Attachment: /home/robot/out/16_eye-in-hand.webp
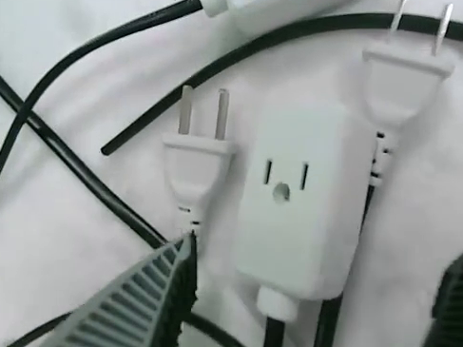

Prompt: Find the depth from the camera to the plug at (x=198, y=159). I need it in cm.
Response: 13.4 cm

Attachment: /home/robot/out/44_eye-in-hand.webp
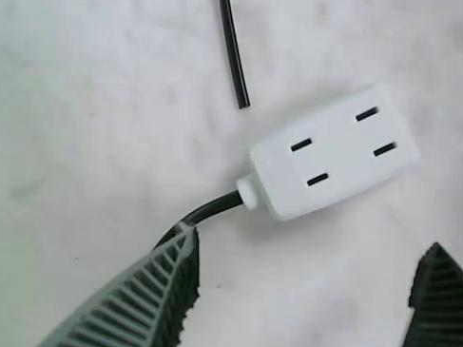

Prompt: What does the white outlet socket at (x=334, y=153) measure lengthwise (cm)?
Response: 5.5 cm

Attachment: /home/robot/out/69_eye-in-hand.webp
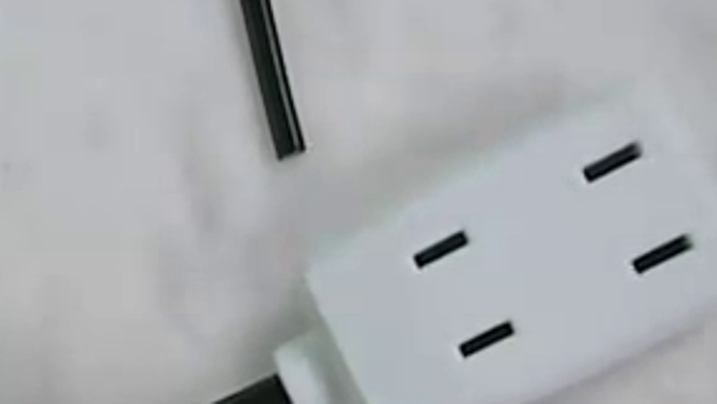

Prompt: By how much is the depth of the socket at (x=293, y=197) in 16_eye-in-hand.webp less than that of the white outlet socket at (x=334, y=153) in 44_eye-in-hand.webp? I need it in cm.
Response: 2.0 cm

